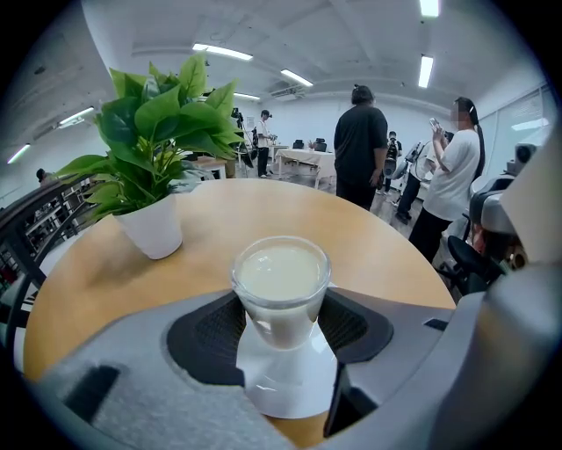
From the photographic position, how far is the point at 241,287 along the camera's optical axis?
0.208 ft

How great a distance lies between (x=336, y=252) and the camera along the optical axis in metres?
0.223

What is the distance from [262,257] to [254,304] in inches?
1.13

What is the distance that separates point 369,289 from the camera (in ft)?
0.517

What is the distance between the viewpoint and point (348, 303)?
0.060m

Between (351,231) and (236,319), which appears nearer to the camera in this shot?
(236,319)

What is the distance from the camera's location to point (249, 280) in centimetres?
6.7

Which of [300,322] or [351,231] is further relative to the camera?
[351,231]

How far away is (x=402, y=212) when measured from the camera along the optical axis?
1856 mm

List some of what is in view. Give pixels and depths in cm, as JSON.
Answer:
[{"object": "cup", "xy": [282, 282], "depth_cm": 6.7}]

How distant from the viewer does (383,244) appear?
0.241 metres

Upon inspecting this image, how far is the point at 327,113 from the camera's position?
12.189 feet

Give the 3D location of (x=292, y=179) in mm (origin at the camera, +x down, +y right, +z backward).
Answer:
(-1195, 351, -3552)

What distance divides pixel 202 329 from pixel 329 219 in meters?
0.324

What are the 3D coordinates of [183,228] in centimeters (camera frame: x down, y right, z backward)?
(1.2, -21.9, -26.3)

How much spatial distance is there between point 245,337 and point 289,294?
0.328 ft

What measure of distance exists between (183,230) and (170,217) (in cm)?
8.5
